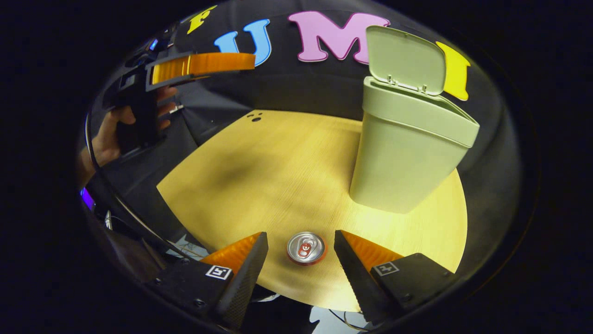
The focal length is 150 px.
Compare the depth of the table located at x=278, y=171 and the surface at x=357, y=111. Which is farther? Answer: surface at x=357, y=111
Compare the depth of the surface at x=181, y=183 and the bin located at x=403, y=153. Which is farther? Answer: surface at x=181, y=183
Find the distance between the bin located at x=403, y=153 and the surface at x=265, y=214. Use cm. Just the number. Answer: 30.4
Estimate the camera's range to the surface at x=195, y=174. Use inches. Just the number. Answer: 17.5
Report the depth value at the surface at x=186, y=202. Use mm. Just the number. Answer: 359
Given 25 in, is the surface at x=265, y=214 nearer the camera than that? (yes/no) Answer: Yes.
